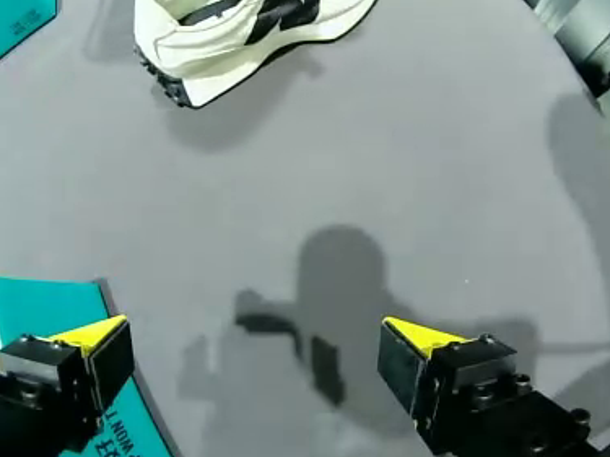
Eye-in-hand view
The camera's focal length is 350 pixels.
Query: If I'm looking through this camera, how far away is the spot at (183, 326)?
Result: ~27.6 cm
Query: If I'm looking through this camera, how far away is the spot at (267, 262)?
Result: ~28.5 cm
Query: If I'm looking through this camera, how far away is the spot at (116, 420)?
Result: ~21.1 cm
